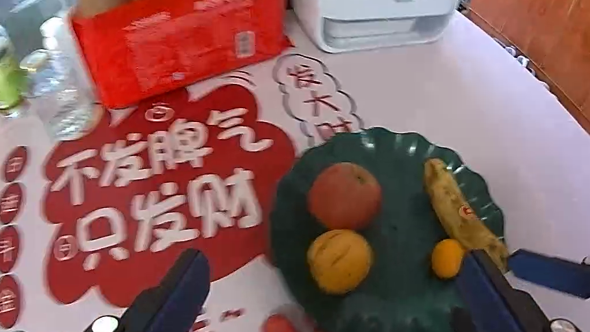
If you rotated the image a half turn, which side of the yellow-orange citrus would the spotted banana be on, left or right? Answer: Left
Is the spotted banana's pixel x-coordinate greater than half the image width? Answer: Yes
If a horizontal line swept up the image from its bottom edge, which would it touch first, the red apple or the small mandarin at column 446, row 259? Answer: The small mandarin
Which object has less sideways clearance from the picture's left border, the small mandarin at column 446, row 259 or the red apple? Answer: The red apple
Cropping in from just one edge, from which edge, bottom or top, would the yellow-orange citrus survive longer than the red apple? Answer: Top
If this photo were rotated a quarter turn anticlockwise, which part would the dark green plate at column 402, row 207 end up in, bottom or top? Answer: Top
